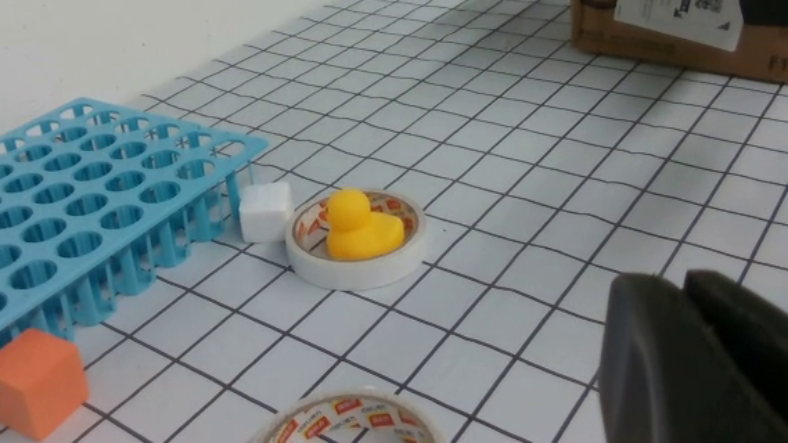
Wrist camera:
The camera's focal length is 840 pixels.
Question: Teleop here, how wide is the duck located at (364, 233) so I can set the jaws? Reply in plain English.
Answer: It's about 47 mm across.

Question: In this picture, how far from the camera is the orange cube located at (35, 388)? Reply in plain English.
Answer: About 413 mm from the camera.

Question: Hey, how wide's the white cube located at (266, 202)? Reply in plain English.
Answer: Just about 35 mm.

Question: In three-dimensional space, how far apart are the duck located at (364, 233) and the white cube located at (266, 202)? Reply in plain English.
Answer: I'd say 77 mm.

